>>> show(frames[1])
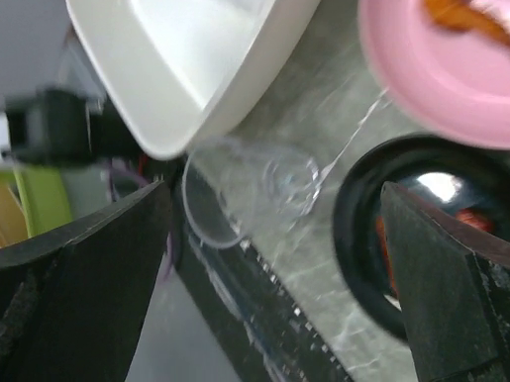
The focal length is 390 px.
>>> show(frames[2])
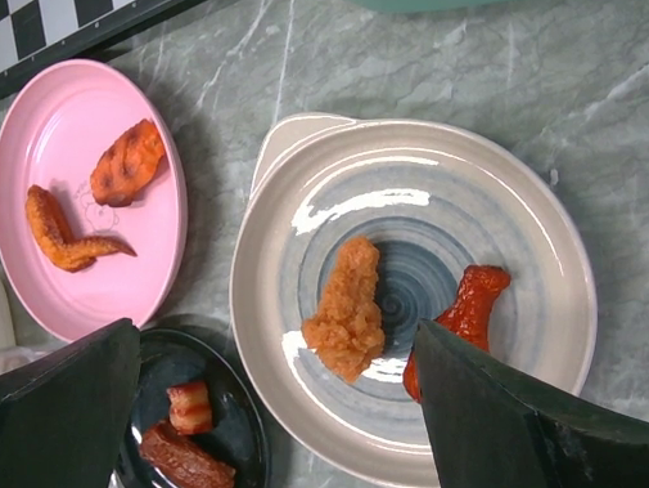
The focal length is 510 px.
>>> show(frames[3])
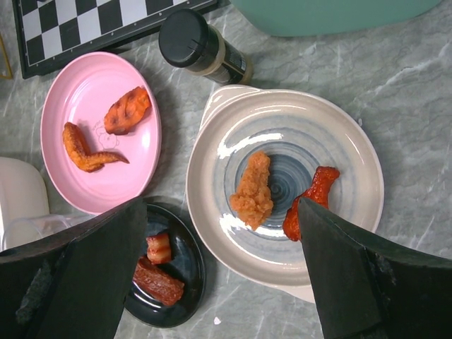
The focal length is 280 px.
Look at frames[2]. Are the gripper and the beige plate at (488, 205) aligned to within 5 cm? No.
